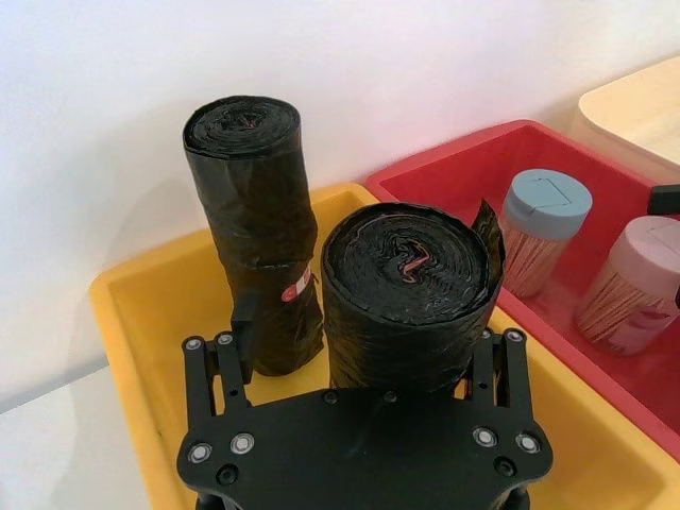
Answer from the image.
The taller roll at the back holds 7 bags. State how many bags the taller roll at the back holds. The taller roll at the back holds 7 bags.
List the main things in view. Two black plastic rolls, two toothpick containers, yellow and red bins, a cream container, a black gripper
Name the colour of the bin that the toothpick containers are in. Red
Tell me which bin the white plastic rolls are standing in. The rolls are black, in the yellow bin
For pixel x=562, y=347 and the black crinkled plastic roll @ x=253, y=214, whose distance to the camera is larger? pixel x=562, y=347
